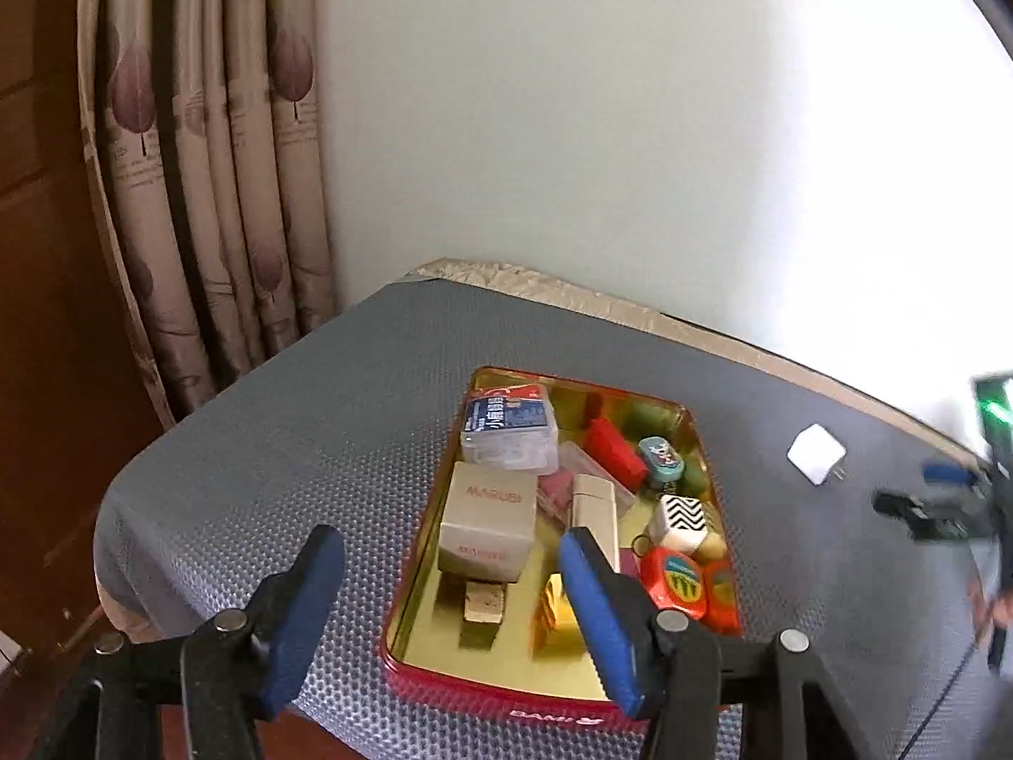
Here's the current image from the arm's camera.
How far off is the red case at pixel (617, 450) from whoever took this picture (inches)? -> Along the camera's viewing axis, the red case at pixel (617, 450) is 12.7 in out.
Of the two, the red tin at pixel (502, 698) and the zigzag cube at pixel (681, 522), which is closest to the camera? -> Checking the red tin at pixel (502, 698) against the zigzag cube at pixel (681, 522), the one with less depth is the red tin.
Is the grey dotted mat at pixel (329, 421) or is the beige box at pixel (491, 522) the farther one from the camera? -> Of the pair the grey dotted mat at pixel (329, 421) and the beige box at pixel (491, 522), the one farther out is the grey dotted mat.
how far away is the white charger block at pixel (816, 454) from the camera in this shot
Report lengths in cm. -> Relative to the camera, the white charger block at pixel (816, 454) sits at a depth of 32.5 cm.
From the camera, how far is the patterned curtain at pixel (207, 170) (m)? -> The patterned curtain at pixel (207, 170) lies at roughly 0.552 m from the camera.
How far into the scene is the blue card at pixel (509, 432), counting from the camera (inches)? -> The distance from the camera to the blue card at pixel (509, 432) is 11.5 in.
